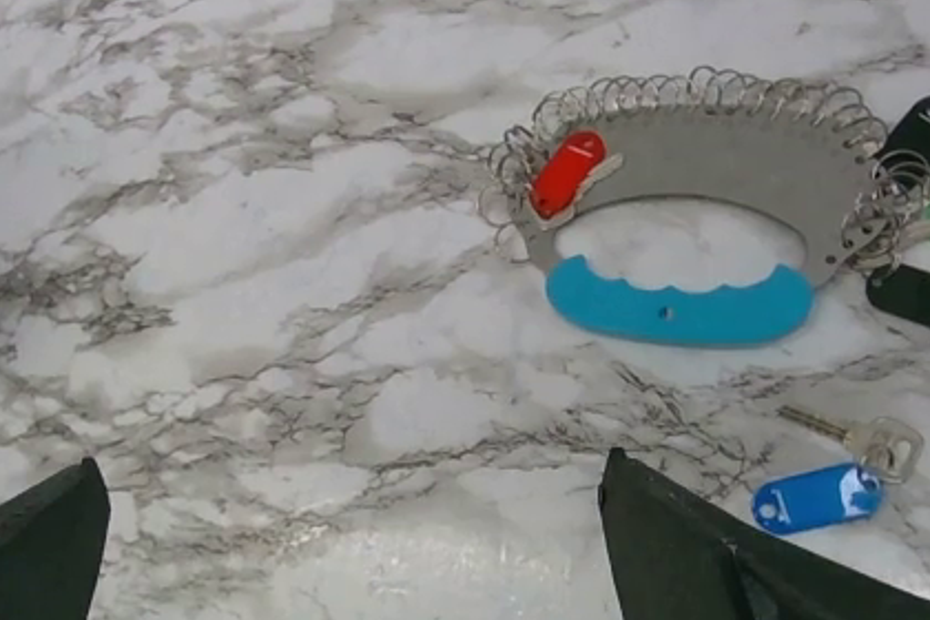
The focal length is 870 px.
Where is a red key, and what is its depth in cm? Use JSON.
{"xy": [574, 160], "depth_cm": 43.3}
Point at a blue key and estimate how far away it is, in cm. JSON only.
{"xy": [846, 492], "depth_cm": 34.2}
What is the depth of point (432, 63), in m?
0.499
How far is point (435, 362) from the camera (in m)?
0.438
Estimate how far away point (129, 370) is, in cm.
51.5
